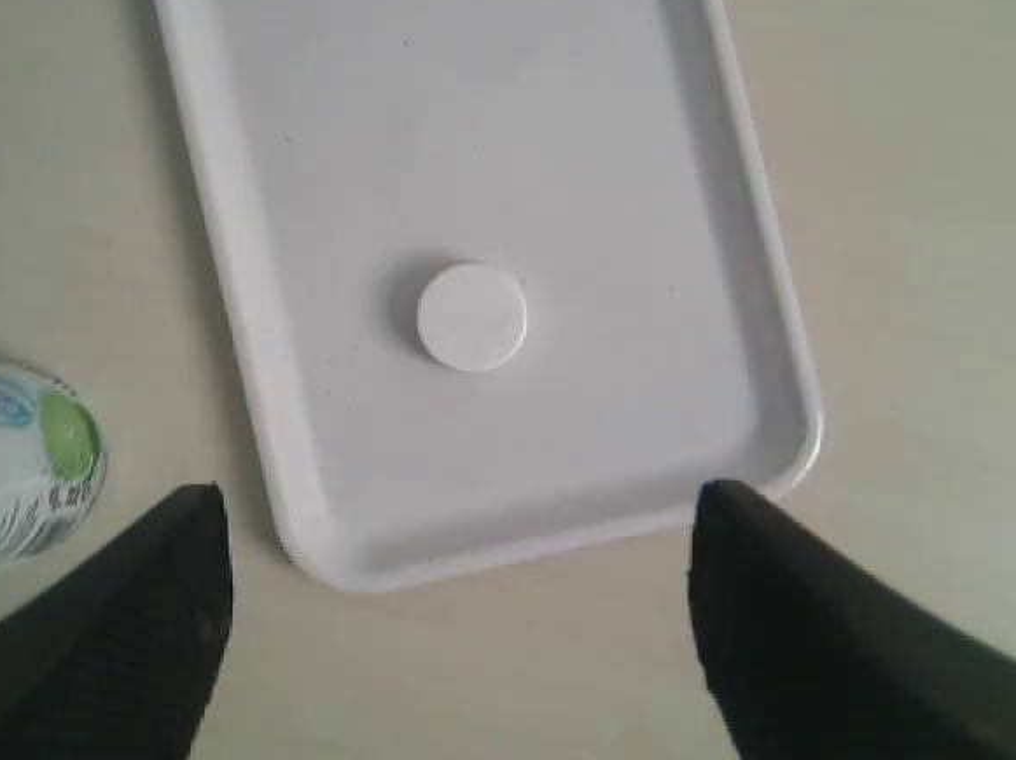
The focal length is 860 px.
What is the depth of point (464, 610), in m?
0.312
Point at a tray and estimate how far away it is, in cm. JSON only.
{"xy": [415, 100], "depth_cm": 31.8}
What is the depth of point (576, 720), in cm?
31.0
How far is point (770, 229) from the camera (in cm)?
30.9
